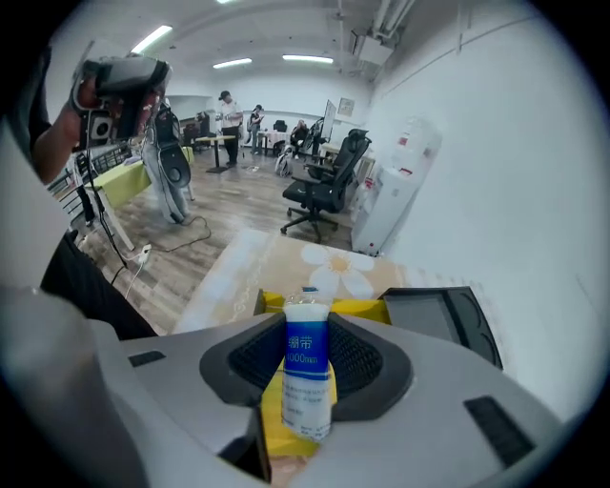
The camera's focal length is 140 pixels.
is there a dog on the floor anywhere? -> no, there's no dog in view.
which of the spot at pixel 383,210 and the blue-and-white wrapped pack at 308,367 does the camera see from farther away -> the spot at pixel 383,210
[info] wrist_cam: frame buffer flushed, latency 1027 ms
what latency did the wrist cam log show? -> 1027 ms
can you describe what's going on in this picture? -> a gripper is holding a small blue and white wrapped pack over a table with a flower-patterned cover. behind it is a bright room with a wood-look floor, a black office chair and a white water dispenser by the wall. a few people are further back near some tables.
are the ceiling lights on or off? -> they're on
